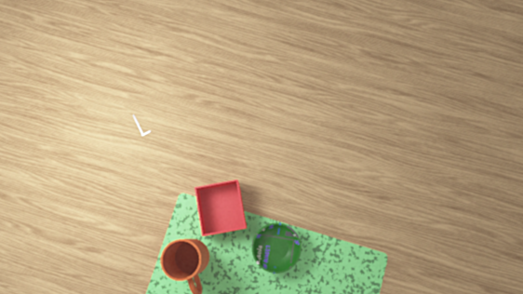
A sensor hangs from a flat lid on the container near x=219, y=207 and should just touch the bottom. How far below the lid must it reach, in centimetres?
4.1

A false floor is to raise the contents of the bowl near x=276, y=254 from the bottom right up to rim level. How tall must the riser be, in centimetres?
2.3

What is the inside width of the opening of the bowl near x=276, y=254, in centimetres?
8.5

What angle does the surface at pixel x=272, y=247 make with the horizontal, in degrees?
0

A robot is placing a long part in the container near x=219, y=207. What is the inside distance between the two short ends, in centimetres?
8.6

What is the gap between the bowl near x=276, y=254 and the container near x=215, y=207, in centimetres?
2.0

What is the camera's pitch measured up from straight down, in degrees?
11

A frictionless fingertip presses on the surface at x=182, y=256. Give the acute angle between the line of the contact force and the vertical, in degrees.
0

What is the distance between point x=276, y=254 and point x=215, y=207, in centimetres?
14.8

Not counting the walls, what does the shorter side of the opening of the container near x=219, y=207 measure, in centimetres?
7.6

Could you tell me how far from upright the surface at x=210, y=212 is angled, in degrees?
90

